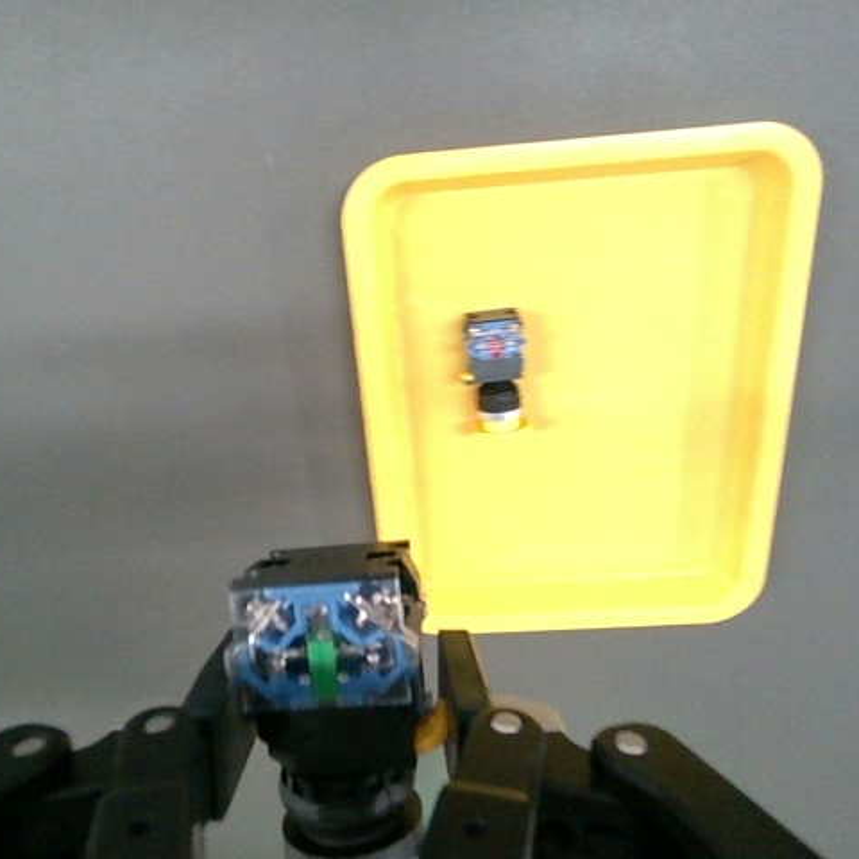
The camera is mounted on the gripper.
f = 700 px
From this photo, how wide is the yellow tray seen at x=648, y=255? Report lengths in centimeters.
about 26.7 cm
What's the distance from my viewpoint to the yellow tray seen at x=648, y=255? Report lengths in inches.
about 16.7 in
